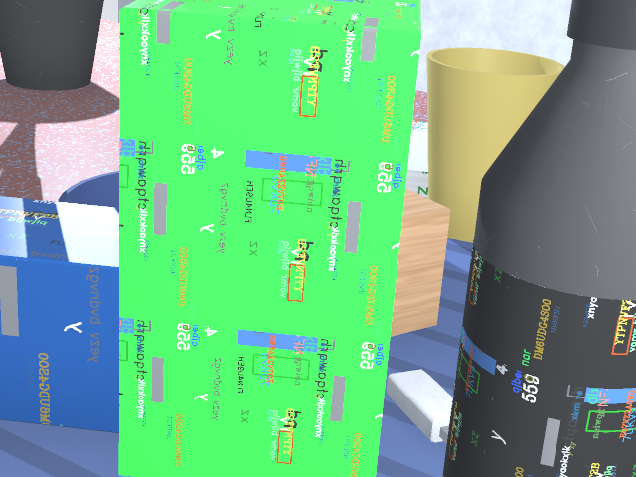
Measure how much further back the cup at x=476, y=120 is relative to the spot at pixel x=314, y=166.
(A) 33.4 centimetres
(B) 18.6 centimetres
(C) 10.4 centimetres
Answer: (A)
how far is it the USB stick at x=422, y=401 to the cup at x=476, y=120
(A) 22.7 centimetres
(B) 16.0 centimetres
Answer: (A)
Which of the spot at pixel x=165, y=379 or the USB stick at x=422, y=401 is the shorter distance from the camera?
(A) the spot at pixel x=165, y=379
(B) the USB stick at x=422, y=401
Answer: (A)
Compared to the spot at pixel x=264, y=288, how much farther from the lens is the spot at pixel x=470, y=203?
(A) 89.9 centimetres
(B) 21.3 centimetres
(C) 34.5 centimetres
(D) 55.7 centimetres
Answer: (C)
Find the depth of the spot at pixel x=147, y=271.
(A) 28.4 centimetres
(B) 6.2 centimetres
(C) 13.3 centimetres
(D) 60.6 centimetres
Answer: (A)
